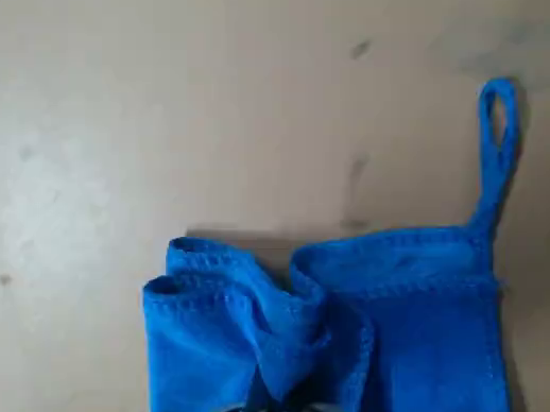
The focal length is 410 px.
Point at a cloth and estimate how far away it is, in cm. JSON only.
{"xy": [387, 316], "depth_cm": 14.5}
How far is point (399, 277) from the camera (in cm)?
14.2
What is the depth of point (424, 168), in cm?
13.3
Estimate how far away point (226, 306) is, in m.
0.146
